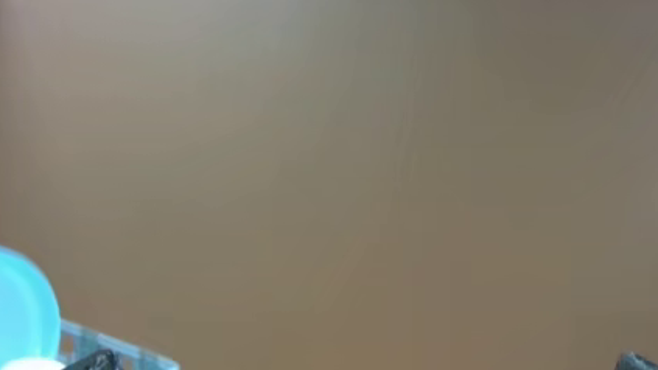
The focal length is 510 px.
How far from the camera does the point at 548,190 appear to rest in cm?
58.6

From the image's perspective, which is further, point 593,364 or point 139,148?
point 139,148

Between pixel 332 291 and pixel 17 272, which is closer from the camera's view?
pixel 17 272

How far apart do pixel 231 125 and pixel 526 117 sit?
41.0cm

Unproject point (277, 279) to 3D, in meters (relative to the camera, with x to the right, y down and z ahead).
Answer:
(-0.069, 0.130, 0.700)

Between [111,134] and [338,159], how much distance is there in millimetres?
385

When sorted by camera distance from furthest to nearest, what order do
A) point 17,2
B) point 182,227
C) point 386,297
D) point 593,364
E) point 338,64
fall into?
point 17,2 > point 182,227 > point 338,64 > point 386,297 > point 593,364

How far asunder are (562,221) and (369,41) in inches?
13.42

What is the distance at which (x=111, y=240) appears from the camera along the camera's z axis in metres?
0.805

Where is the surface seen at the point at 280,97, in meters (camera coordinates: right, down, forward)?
(-0.066, -0.124, 0.722)

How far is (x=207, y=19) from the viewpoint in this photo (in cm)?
77.7

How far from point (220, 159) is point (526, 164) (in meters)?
0.425

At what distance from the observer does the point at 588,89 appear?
0.578 m

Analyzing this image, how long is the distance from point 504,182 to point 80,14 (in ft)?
2.410

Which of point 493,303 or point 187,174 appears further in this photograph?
point 187,174

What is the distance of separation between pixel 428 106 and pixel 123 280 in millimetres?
526

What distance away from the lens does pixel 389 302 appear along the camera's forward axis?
2.105ft

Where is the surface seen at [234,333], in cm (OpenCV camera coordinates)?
(-13.2, 20.9, 71.7)

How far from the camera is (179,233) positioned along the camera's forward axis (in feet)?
2.500

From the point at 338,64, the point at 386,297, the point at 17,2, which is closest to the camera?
the point at 386,297

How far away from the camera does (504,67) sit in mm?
614

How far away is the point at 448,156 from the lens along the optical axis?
63.0cm

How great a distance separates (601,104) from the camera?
1.876 feet
